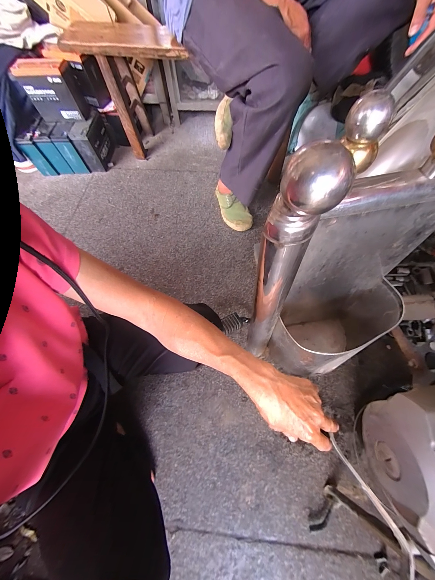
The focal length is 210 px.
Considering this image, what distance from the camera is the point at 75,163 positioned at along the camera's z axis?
999 millimetres

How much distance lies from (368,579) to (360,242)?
2.515ft

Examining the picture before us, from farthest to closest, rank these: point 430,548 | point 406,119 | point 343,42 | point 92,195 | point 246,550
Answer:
point 92,195 > point 343,42 > point 246,550 > point 406,119 > point 430,548

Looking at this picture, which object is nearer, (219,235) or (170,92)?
(219,235)

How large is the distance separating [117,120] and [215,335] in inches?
48.21

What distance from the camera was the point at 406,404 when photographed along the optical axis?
10.22 inches

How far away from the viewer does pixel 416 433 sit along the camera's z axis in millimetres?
240

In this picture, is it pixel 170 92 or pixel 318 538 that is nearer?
pixel 318 538

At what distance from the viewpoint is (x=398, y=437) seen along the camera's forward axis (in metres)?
0.254

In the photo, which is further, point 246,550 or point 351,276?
point 246,550

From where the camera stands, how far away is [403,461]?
0.810 ft

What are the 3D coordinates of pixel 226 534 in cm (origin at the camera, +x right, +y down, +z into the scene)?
(2.1, 58.3, 50.5)

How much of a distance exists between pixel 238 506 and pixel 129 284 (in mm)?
618

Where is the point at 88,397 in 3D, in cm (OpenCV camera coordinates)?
(-25.2, 20.8, 41.1)

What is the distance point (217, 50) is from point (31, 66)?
79.6 cm

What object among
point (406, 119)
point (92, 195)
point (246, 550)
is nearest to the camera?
point (406, 119)

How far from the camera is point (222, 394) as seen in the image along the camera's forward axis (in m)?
0.625

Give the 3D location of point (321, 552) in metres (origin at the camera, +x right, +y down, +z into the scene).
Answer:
(0.241, 0.609, 0.491)

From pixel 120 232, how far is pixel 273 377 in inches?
33.62

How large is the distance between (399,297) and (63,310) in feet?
1.422

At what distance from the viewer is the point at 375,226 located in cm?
19.5

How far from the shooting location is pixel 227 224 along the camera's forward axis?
2.815 feet

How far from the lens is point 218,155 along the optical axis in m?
1.072
